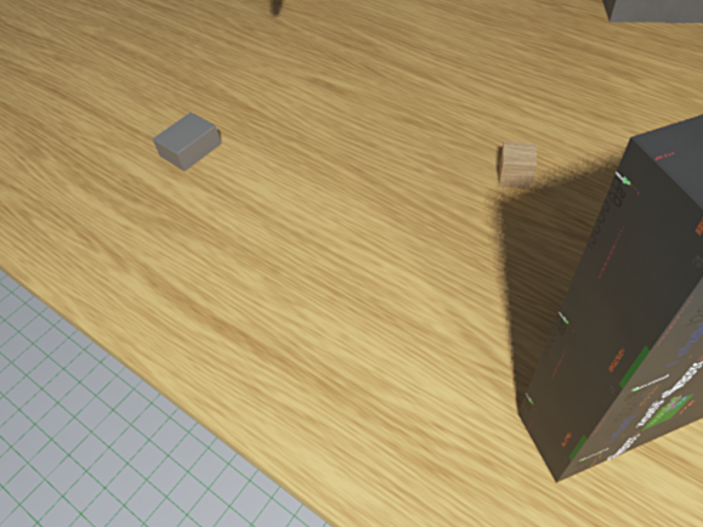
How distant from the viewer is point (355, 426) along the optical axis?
446mm

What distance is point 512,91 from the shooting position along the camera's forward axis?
0.665 m

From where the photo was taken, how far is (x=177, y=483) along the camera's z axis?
121.2cm

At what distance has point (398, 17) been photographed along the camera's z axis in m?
0.772

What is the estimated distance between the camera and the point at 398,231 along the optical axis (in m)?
0.553

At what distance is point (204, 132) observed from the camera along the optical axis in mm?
614

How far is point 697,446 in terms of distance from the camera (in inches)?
16.46

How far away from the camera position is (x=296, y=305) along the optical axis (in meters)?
0.512
